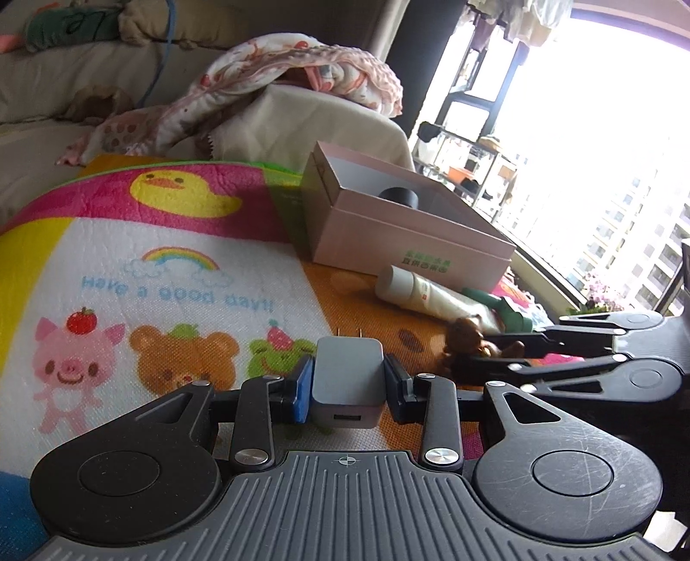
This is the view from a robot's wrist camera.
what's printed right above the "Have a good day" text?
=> a rainbow with clouds
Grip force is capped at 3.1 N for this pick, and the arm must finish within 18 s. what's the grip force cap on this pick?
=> The grip force cap is 3.1 N.
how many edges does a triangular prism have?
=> A triangular prism has nine edges.
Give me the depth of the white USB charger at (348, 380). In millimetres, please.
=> 131
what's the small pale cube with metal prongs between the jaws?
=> a plug-in charger
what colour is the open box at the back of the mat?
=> pale pink
